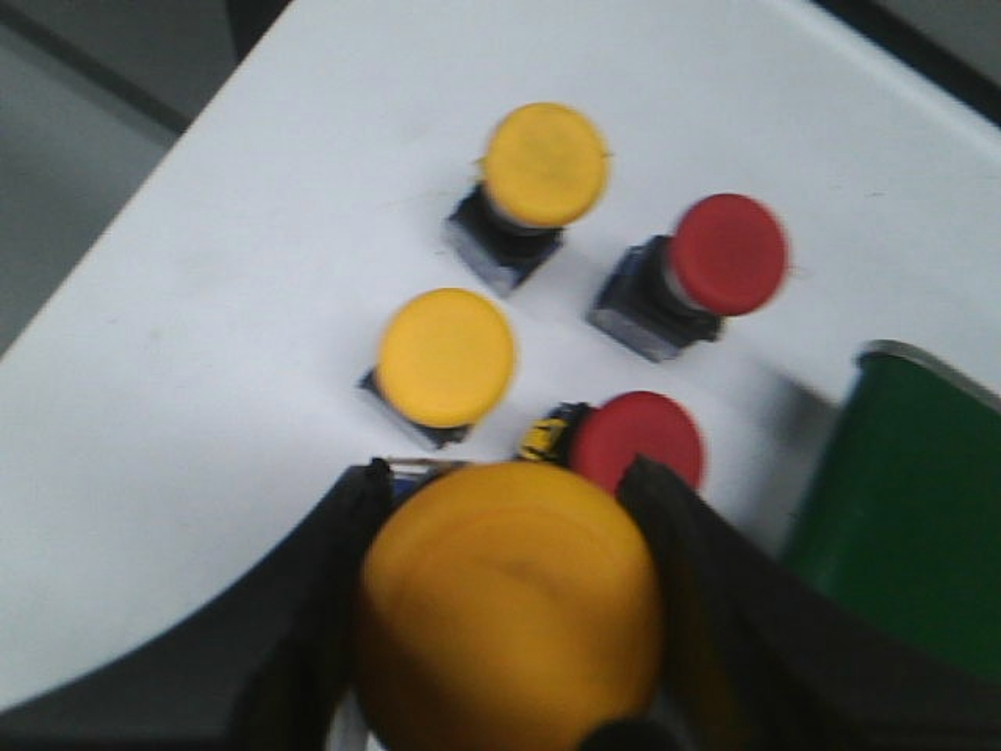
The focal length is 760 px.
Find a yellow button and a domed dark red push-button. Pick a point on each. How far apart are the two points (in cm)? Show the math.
Yellow button: at (548, 157), depth ~ 22.3 cm
Domed dark red push-button: at (728, 246), depth ~ 23.0 cm
Offset in the image plane ~ 6.0 cm
Depth offset = 23.0 - 22.3 = 0.7 cm
Straight-line distance = sqrt(offset in the image plane**2 + depth offset**2) = sqrt(6.0**2 + 0.7**2) = 6.0 cm
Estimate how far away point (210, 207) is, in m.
0.275
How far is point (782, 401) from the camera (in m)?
0.305
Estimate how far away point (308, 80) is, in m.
0.292
